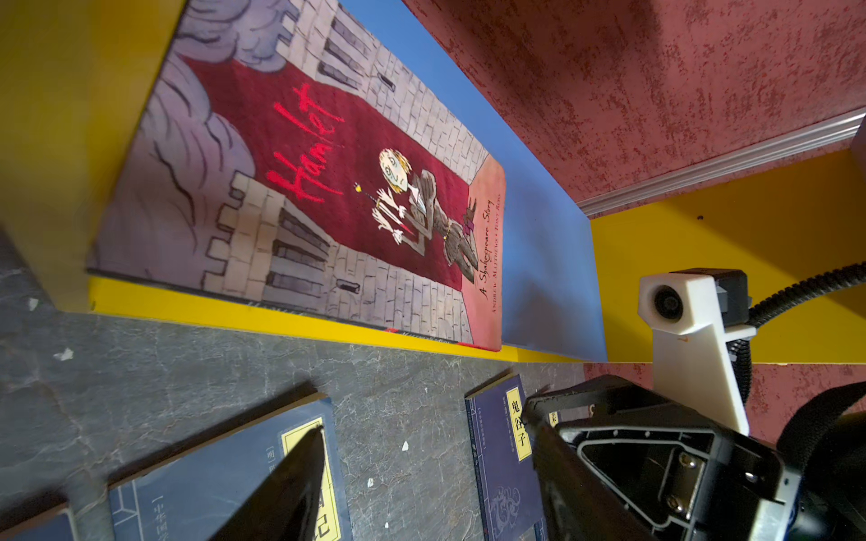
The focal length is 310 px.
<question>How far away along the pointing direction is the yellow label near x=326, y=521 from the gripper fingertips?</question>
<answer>0.070 m</answer>
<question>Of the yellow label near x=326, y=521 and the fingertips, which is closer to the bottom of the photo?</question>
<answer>the yellow label near x=326, y=521</answer>
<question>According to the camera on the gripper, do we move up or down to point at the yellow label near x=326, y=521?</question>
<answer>down</answer>
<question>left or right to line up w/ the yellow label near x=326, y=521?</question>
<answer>left</answer>
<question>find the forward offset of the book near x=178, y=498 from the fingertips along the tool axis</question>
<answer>0.046 m</answer>
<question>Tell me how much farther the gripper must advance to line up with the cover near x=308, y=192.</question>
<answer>0.063 m</answer>
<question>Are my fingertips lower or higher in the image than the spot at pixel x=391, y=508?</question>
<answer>higher</answer>
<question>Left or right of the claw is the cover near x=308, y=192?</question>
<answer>left</answer>
